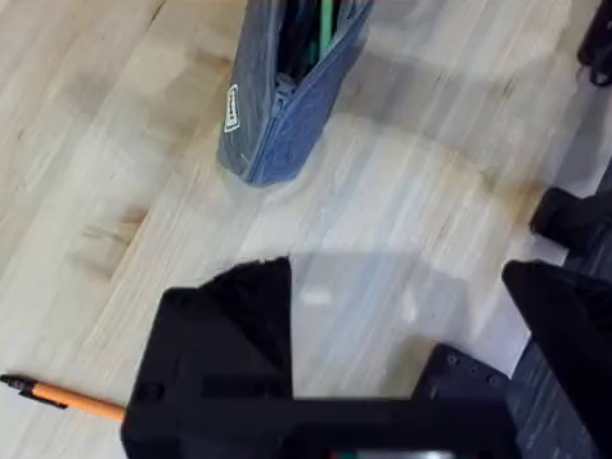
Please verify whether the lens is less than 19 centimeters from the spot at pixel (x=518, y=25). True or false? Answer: false
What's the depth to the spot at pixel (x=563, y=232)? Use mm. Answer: about 417 millimeters
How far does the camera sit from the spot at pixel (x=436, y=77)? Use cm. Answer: about 45.1 centimeters
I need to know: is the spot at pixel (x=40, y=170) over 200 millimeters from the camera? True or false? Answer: true
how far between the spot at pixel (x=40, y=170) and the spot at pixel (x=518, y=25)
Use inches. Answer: about 18.7 inches
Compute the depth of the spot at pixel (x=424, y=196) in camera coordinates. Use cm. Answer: about 43.6 centimeters
